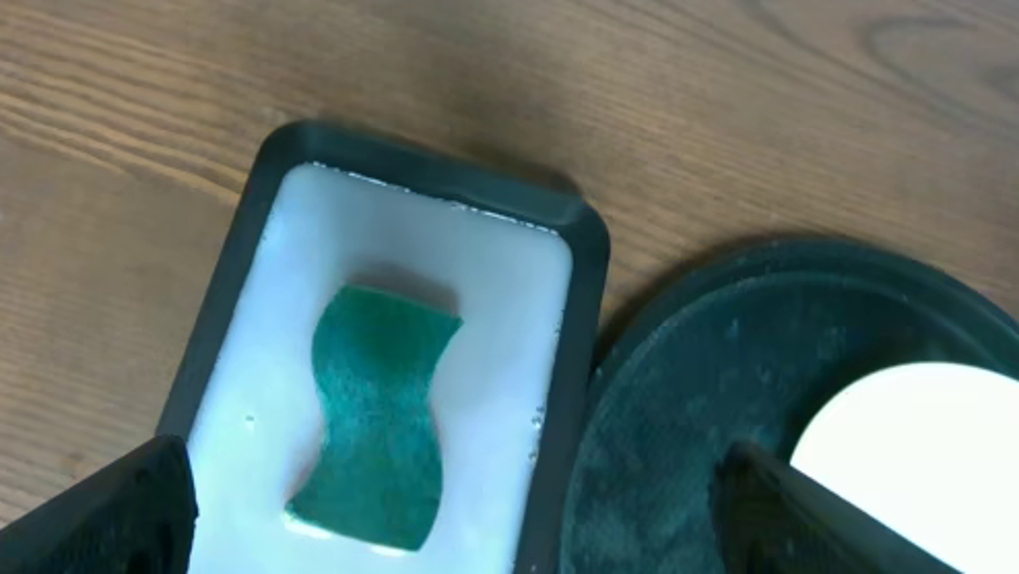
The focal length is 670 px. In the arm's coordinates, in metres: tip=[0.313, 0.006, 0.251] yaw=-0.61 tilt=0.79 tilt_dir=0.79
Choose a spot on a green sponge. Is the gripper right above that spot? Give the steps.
Green sponge: pixel (370, 496)
Spot straight below the gripper: (363, 463)
Gap right in the image ≈ 0.004 m
Gap up in the image ≈ -0.014 m
Image right, in the arm's axes = (cos(yaw), sin(yaw)) = (cos(-0.61), sin(-0.61)) = (0.820, -0.573)
Image up, in the arm's axes = (-sin(yaw), cos(yaw)) = (0.573, 0.820)
Move = gap right × image right + gap up × image up = 0.004 × (0.820, -0.573) + (-0.014) × (0.573, 0.820) = (-0.005, -0.014) m
Target = tip + move = (0.313, 0.006) + (-0.005, -0.014) = (0.308, -0.008) m
Distance to move = √((-0.005)² + (-0.014)²) = 0.015 m
Lined up (within 0.02 m)? 0.015 < 0.02, so yes
